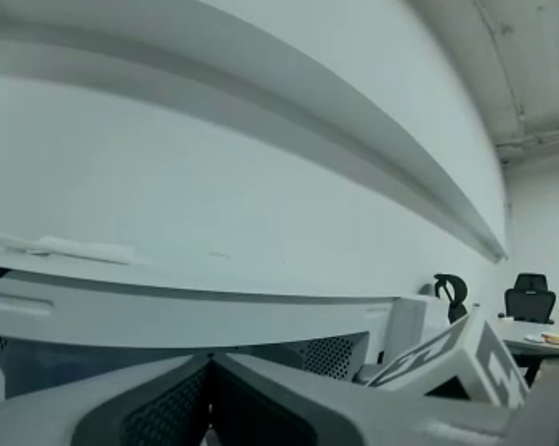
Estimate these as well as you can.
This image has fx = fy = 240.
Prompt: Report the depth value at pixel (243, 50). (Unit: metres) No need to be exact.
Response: 0.47 m

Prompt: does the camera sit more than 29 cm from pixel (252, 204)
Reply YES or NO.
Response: YES

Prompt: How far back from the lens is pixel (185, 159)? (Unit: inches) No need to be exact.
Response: 18 in

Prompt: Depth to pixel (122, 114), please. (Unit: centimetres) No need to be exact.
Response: 39 cm

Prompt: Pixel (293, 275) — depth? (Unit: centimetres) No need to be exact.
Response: 62 cm

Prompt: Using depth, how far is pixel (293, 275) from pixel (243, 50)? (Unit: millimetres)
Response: 547 mm

